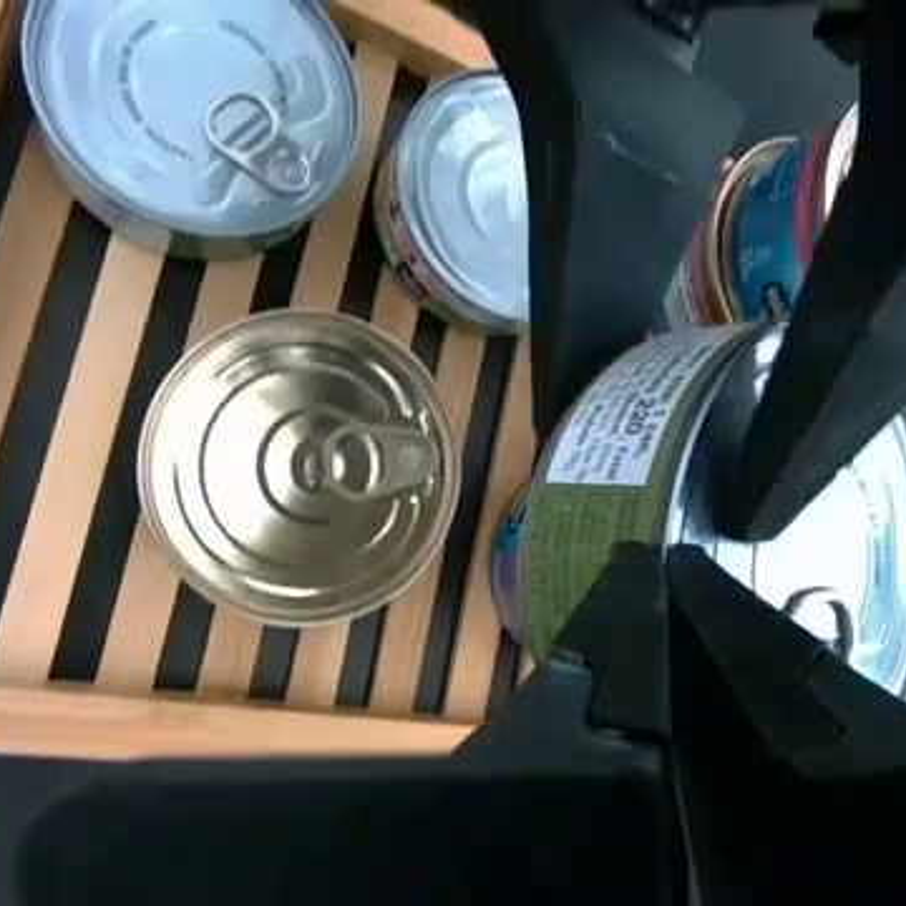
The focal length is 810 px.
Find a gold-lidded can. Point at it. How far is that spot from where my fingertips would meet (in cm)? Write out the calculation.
Where the fingertips would meet: at (648, 594), depth ≈ 10.9 cm
Gold-lidded can: at (293, 466), depth ≈ 23.1 cm
Ahead = object depth − fingertip depth = 23.1 − 10.9 = 12.2 cm
Right of the fingertips ≈ -9.0 cm
Down from the fingertips ≈ -1.6 cm
Straight-line distance = √(ahead² + right² + down²) = √(12.2² + (-9.0)² + (-1.6)²) = 15.2 cm
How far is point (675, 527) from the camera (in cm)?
12.5
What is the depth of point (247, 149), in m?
0.236
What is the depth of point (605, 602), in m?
0.085
